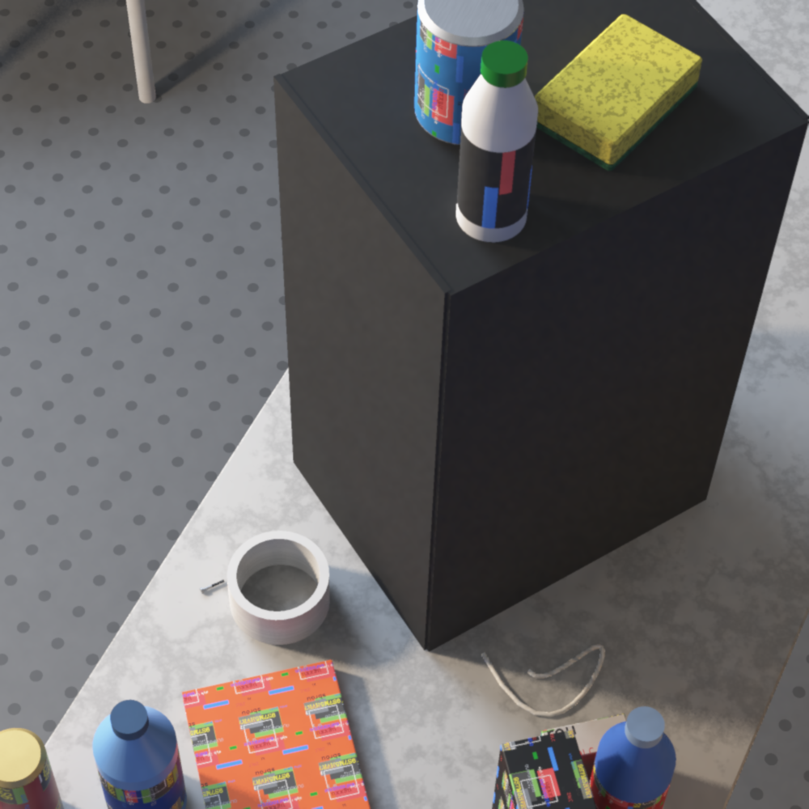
(1) Estimate how far from the lens the bottle at (633, 764) is. Measure in m. Leave out the unit.
Solution: 1.58
(2) Estimate how far from the lens the sponge at (616, 91) is. Measure in m. Leave out the unit.
Solution: 1.45
(3) Estimate how far from the lens point (713, 469) is. Measure in m. Leave out the unit.
Solution: 1.88
(4) Estimate how far from the lens point (448, 612) is. Measure in m. Leave out the unit.
Solution: 1.78
(5) Estimate how far from the lens point (277, 732) is. Measure in m. Leave out the unit.
Solution: 1.76
(6) Estimate how far from the lens point (664, 176) is. Measure in m. Leave out the unit.
Solution: 1.45
(7) Calculate the distance from point (277, 732) to the bottle at (633, 764). Measure in m. Leave out the unit.
Solution: 0.34
(8) Tell me the distance between point (620, 158) and the sponge at (616, 91). Measure in m. Leave out the unit.
Solution: 0.05
